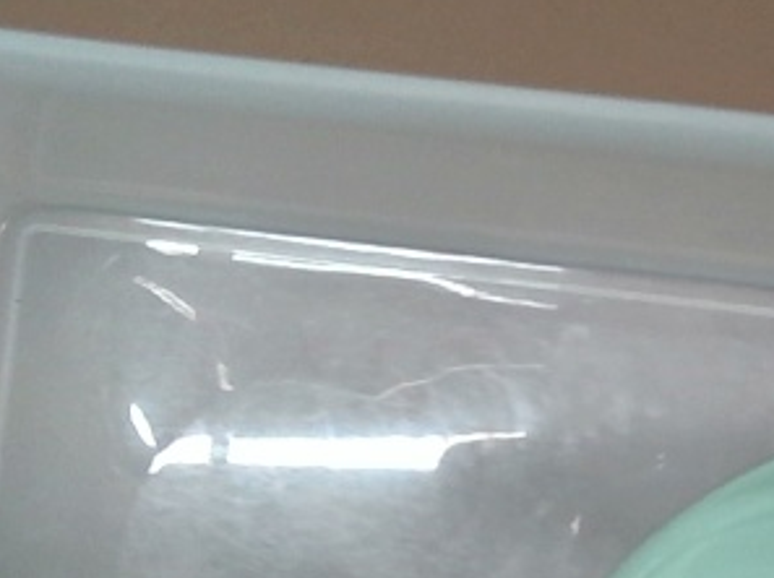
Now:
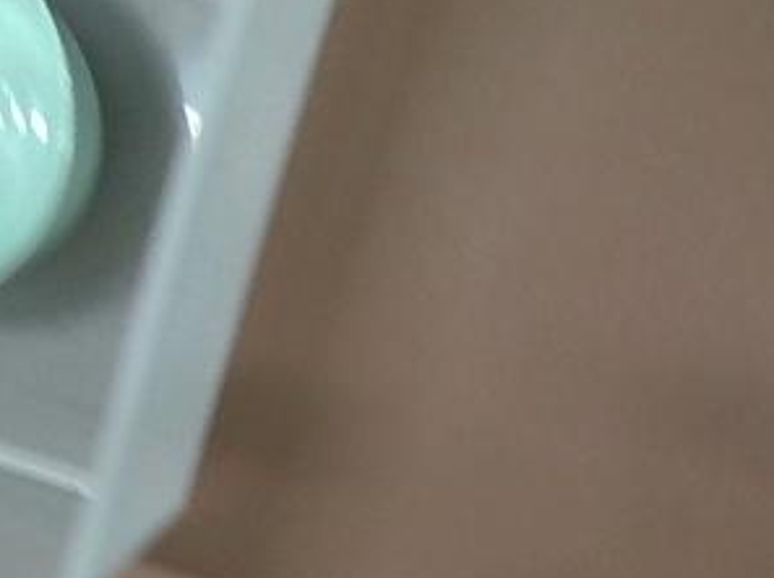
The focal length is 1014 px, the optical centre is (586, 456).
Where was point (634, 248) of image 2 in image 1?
out of view
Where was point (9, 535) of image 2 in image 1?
out of view
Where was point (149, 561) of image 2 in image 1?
out of view
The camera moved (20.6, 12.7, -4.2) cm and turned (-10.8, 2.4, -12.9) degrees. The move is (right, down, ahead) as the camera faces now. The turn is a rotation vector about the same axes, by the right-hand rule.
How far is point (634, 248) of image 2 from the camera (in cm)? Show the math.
Match in image 1: out of view, so can't triangulate
Estimated depth ~ 33.5 cm
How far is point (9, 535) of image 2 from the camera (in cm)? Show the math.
Match in image 1: out of view, so can't triangulate
Estimated depth ~ 30.1 cm
